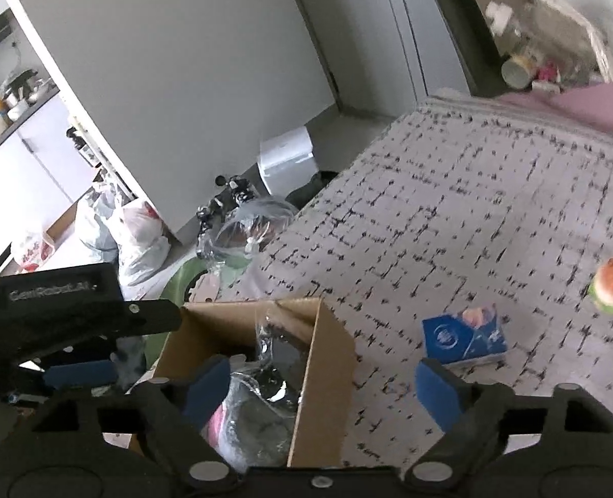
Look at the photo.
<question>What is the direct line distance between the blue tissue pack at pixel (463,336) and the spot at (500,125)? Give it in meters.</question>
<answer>0.341 meters</answer>
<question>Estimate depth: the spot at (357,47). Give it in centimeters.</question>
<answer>130.8 centimeters</answer>
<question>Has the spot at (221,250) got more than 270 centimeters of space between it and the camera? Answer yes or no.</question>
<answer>No</answer>
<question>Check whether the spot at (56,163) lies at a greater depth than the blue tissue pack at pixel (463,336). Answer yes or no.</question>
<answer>Yes</answer>
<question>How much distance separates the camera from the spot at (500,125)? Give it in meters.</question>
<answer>0.475 meters</answer>
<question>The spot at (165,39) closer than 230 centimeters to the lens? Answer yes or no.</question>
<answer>Yes</answer>
